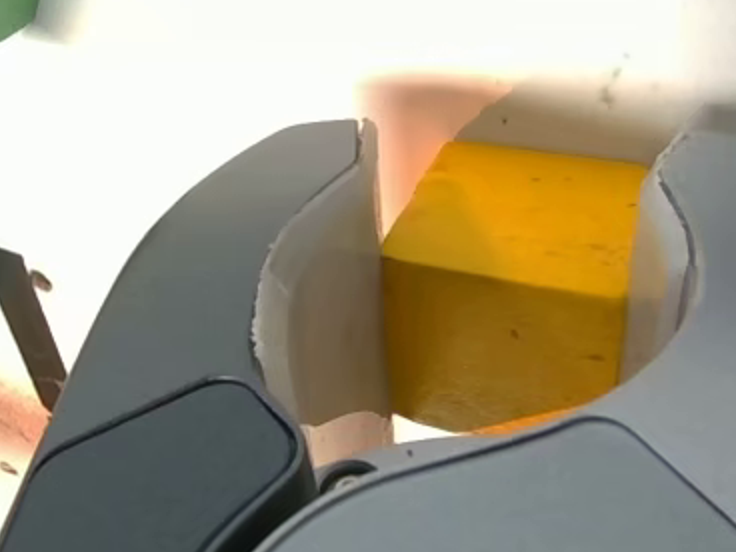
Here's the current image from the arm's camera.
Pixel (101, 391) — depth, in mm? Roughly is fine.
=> 77
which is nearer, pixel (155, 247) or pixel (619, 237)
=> pixel (155, 247)
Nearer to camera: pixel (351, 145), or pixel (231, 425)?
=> pixel (231, 425)
